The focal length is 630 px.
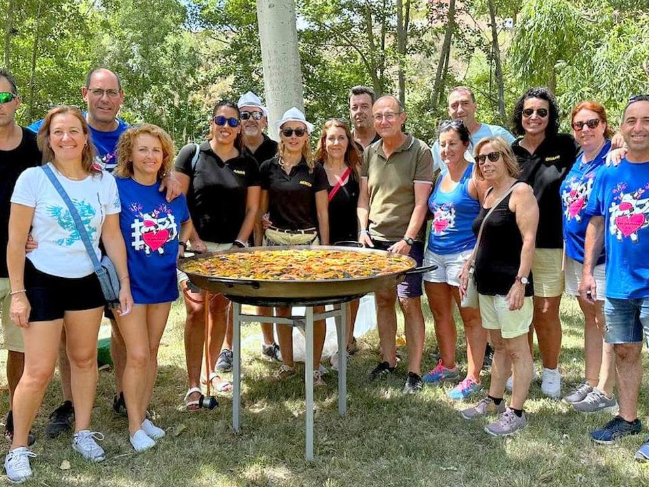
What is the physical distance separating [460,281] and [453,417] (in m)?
0.96

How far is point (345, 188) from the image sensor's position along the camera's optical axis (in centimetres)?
517

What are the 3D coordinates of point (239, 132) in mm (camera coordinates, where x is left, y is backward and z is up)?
(649, -4846, 848)

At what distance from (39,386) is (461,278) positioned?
2.79m

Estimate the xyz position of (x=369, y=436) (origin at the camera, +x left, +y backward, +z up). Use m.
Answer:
(-0.30, -4.19, -1.29)

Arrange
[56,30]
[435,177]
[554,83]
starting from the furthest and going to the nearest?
[56,30]
[554,83]
[435,177]

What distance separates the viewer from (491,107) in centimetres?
2343

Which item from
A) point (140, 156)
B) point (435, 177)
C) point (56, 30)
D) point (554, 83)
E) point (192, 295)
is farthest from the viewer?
point (56, 30)

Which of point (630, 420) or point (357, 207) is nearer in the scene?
point (630, 420)

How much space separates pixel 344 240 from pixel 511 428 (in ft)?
6.48

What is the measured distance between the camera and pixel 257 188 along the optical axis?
4.76 meters

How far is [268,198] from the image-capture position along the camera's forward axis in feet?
16.0

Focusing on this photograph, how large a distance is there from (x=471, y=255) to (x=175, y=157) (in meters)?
2.14

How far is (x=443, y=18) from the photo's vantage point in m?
19.3

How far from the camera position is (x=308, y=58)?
18056 mm

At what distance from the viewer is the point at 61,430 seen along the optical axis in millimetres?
4264

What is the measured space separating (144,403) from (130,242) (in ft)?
3.70

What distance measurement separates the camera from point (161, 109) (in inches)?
958

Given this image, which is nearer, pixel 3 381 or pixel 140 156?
pixel 140 156

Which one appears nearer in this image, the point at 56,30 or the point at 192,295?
the point at 192,295

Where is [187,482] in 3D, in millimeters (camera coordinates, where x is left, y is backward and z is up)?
(785, -3607, -1369)

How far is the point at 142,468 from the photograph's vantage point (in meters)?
3.77

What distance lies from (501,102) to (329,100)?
502cm
